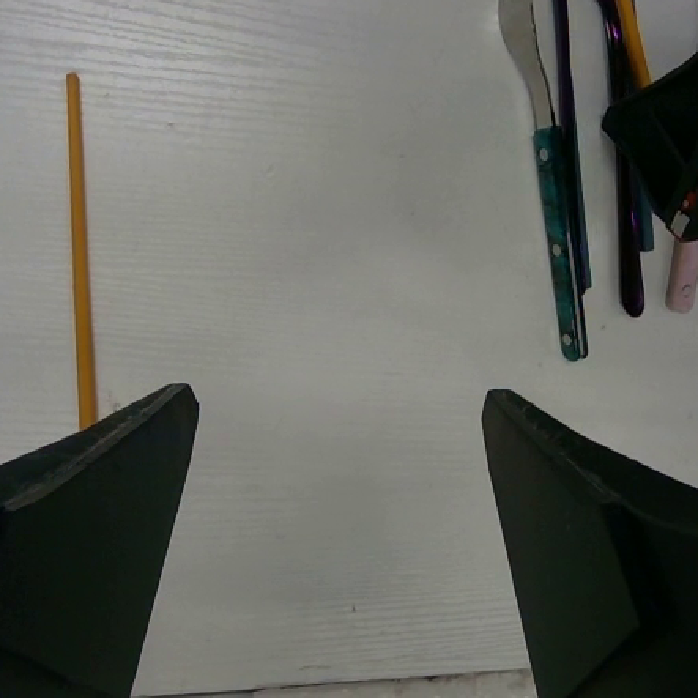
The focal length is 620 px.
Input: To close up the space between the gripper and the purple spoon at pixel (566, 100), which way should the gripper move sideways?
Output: Right
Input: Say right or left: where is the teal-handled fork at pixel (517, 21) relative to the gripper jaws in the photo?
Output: Right
